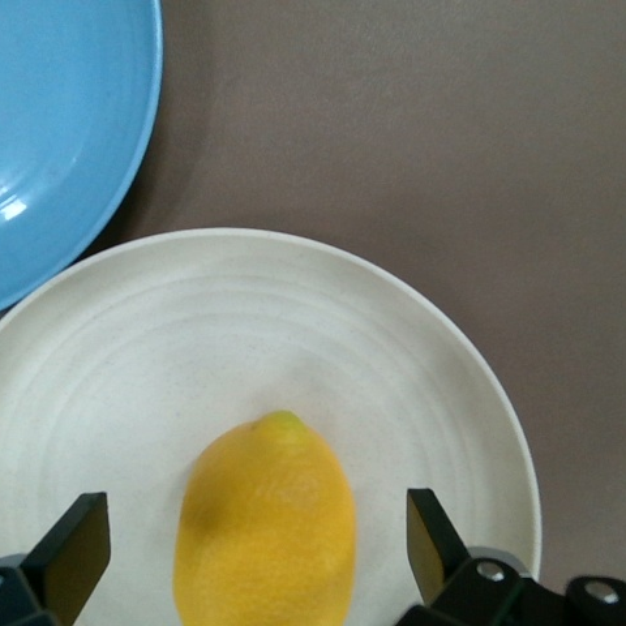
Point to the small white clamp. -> Small white clamp not found
Find the lemon and give the pixel. -> [265, 521]
